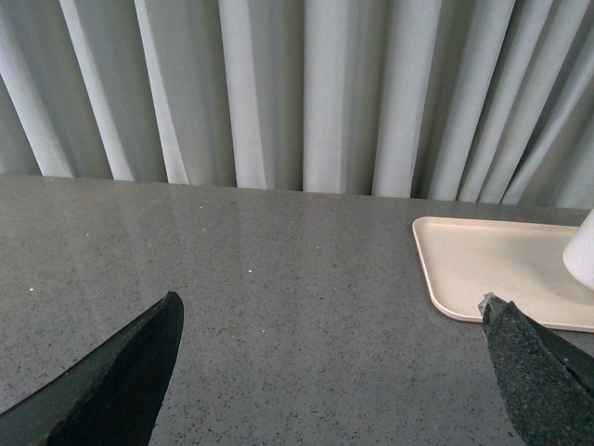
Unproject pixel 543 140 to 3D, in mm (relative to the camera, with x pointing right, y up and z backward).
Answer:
(407, 145, -605)

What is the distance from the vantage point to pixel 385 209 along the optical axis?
2.139 feet

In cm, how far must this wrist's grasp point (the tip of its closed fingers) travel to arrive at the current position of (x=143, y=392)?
4.9

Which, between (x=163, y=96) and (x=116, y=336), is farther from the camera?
(x=163, y=96)

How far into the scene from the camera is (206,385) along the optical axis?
1.139ft

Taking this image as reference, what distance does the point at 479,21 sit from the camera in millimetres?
514

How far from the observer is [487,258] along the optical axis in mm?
523

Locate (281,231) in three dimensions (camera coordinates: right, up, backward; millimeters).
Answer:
(-23, -5, -584)

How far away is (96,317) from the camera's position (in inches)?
16.54

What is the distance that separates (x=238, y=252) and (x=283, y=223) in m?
0.105

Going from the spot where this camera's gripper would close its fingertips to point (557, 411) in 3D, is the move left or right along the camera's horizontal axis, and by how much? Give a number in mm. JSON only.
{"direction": "right", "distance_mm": 44}

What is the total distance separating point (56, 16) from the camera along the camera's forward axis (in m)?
0.594

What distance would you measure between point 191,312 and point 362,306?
20.0 centimetres

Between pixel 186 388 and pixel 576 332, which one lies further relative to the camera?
pixel 576 332

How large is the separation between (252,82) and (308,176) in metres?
0.197

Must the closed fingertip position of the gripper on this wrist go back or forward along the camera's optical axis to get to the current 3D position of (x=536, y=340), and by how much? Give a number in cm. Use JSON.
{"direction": "back", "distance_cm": 2.2}

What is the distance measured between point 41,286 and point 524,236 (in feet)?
2.263

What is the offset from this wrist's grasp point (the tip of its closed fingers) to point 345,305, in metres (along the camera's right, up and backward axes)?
(0.050, -0.069, -0.340)

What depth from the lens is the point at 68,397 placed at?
63 mm

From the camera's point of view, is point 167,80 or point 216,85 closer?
point 167,80

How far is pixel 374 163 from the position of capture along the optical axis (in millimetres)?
696

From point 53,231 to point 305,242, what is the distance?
398 millimetres

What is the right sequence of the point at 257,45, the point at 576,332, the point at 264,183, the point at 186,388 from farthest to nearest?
the point at 264,183 > the point at 257,45 > the point at 576,332 > the point at 186,388

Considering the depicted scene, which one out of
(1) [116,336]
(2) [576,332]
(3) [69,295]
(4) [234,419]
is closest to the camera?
(1) [116,336]

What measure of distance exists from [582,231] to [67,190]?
0.815 m

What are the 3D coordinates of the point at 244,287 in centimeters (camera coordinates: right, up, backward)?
(-6.5, -7.4, -46.8)

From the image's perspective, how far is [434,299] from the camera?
0.438m
